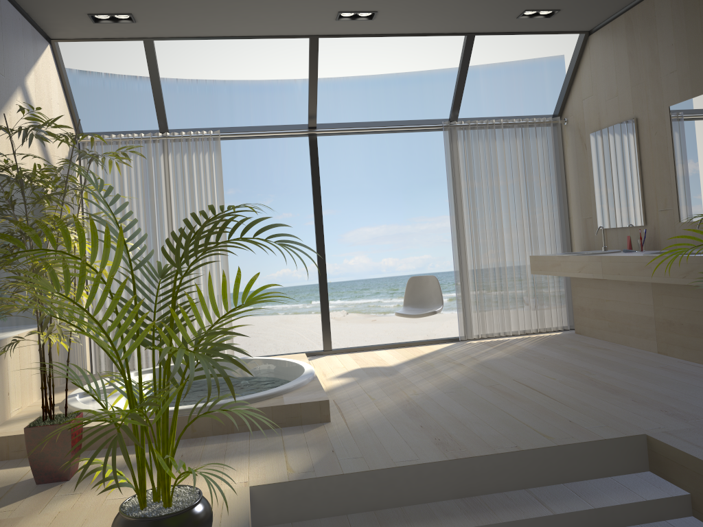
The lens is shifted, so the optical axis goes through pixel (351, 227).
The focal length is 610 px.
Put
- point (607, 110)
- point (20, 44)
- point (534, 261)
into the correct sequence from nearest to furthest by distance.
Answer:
1. point (20, 44)
2. point (607, 110)
3. point (534, 261)

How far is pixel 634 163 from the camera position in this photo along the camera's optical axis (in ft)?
16.1

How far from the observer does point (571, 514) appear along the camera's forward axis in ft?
8.13

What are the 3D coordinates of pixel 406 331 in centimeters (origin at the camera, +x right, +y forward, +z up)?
(145, 1595, -273)

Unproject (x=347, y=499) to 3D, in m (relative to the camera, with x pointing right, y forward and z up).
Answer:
(-0.02, 2.61, -1.17)

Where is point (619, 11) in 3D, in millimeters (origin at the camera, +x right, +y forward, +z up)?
(2203, 4993, 1773)

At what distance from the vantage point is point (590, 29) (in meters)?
5.40

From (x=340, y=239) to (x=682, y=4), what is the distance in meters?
12.2

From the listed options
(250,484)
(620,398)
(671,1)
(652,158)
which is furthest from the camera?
(652,158)

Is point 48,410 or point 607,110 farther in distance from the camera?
point 607,110

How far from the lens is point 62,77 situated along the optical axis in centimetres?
494

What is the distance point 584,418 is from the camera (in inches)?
124

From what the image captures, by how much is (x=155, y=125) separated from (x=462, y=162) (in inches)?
435

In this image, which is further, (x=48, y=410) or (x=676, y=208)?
(x=676, y=208)

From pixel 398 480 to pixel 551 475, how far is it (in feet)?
2.33

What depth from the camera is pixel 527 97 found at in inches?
621

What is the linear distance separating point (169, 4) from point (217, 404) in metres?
2.73

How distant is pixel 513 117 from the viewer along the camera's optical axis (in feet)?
19.8

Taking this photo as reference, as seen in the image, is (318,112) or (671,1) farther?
(318,112)

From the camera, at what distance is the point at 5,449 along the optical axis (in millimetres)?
3145

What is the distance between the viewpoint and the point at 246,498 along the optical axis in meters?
2.43

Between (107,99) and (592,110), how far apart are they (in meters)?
12.1

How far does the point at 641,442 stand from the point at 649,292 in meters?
2.11
